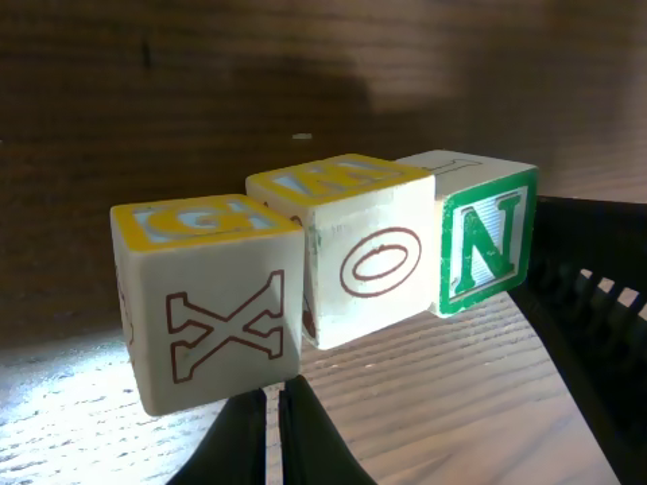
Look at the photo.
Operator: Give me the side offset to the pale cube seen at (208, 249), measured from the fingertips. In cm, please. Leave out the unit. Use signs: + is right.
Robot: -0.9
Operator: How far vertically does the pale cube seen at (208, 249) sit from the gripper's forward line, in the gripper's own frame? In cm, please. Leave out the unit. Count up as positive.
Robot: +4.1
